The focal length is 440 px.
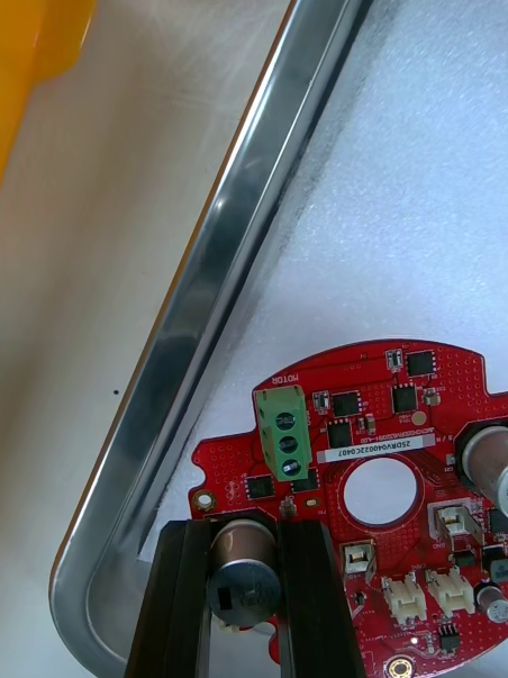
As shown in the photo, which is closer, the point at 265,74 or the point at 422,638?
the point at 265,74

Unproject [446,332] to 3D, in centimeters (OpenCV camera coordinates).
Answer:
(6.3, -0.2, 14.6)

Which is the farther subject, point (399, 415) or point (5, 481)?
point (5, 481)

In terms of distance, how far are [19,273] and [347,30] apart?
0.12 m

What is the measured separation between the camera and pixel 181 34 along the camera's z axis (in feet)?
0.41

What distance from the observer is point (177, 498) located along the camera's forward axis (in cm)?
15.4

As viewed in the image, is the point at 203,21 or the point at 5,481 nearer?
the point at 203,21

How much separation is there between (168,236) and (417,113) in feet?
0.28

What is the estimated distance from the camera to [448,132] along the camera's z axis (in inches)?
5.19

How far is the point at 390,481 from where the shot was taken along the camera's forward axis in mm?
140

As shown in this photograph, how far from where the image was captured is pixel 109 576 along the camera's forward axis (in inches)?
5.67

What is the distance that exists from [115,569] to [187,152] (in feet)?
0.45

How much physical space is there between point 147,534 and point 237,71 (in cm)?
15.5

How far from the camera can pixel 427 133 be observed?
0.432ft

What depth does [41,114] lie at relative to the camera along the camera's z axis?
12.9 cm

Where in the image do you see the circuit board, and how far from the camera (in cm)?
(436, 409), 13.8 cm

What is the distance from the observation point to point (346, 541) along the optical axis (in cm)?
14.2

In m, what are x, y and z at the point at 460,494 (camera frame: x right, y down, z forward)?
(0.065, 0.049, 0.141)
